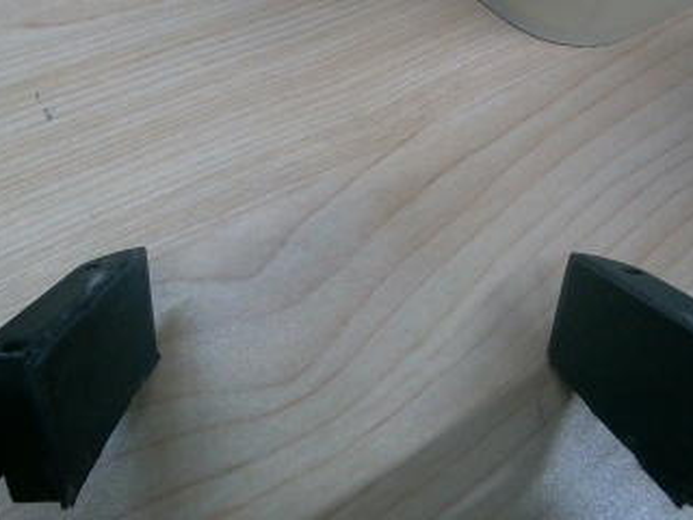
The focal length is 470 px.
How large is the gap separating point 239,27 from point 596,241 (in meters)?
0.117

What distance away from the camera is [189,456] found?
8.9 cm

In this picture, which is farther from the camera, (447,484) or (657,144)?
(657,144)

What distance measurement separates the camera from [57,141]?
11.8 centimetres

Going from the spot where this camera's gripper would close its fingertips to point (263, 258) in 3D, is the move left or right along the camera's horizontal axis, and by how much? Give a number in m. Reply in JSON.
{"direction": "left", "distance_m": 0.020}

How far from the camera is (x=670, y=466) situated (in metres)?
0.070

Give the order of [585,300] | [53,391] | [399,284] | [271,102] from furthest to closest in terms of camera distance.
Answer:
[271,102] → [399,284] → [585,300] → [53,391]

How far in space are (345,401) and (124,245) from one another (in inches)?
2.45

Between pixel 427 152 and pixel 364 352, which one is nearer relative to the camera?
pixel 364 352

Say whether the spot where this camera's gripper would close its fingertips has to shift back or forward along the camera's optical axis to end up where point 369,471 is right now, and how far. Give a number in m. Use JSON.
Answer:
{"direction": "back", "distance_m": 0.024}

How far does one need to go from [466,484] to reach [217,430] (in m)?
0.049

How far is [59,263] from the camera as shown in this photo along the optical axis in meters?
0.104

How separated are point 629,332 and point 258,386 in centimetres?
6.6

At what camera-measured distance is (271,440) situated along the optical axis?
3.60 inches

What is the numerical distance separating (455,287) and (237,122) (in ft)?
0.233

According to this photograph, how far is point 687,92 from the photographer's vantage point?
0.461ft

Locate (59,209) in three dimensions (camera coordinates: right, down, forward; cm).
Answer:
(-7.0, -1.3, 11.0)

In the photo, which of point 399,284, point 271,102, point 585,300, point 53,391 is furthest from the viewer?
point 271,102

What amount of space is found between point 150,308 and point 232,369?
22mm

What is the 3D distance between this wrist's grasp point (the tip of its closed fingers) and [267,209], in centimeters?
2.8

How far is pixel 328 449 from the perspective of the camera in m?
0.092

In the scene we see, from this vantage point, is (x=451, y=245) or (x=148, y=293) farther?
(x=451, y=245)

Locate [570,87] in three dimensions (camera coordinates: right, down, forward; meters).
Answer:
(0.063, -0.049, 0.138)

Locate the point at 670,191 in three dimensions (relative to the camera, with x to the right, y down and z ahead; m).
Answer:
(0.081, -0.017, 0.125)

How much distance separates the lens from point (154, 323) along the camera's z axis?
9.6 centimetres

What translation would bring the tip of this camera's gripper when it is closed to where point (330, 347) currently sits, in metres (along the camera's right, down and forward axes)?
(-0.004, 0.011, -0.014)

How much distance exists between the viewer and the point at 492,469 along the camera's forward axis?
92 millimetres
